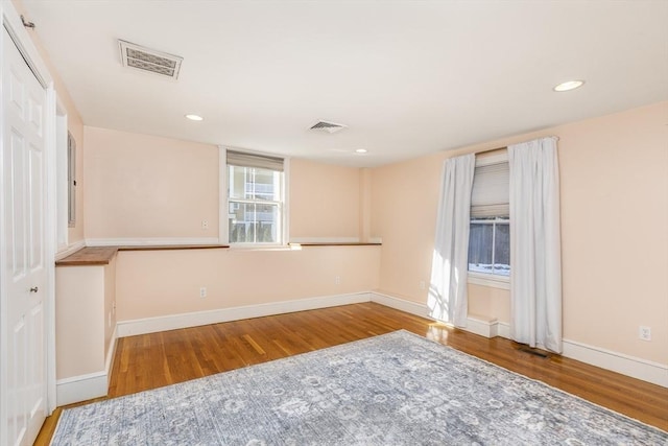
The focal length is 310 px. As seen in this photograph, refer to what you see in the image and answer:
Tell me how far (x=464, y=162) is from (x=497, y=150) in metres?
0.39

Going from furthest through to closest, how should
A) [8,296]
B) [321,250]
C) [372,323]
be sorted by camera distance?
1. [321,250]
2. [372,323]
3. [8,296]

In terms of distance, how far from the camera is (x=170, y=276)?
3.77 metres

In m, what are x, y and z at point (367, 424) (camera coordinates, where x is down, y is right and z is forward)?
(1.31, 0.22, 2.01)

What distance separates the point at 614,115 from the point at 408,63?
2.26m

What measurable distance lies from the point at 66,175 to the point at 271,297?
280cm

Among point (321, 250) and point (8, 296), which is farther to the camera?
point (321, 250)

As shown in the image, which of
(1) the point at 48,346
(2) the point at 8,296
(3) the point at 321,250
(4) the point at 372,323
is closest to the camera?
(2) the point at 8,296

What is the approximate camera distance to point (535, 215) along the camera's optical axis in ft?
10.9

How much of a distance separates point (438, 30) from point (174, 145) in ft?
11.3

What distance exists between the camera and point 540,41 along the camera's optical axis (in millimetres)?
1769

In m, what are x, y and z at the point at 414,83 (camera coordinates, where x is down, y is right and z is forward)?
(-1.04, 0.60, 2.29)

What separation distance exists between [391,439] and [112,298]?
2.95 m

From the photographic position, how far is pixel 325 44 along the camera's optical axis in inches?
71.9

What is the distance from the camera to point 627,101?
102 inches

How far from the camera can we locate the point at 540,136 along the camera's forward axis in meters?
3.37

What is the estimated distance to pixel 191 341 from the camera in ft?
11.3

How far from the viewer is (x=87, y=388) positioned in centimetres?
225

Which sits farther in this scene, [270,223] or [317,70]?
[270,223]

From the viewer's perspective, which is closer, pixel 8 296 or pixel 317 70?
pixel 8 296

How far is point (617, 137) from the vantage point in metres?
2.83

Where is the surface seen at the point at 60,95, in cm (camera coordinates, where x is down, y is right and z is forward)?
(-95, -204, 230)

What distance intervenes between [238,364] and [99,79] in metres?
2.60
